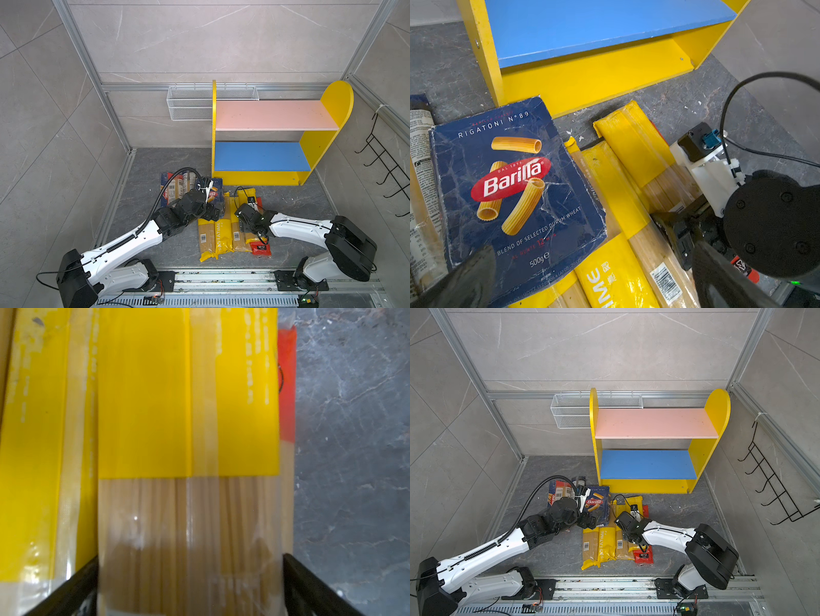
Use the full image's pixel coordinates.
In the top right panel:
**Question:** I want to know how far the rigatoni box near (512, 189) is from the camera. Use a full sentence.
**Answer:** From the viewpoint of this photo, the rigatoni box near (512, 189) is 22 cm away.

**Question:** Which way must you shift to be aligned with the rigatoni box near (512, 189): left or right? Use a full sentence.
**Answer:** Aligning the TCP with the rigatoni box near (512, 189) requires a shift to the left.

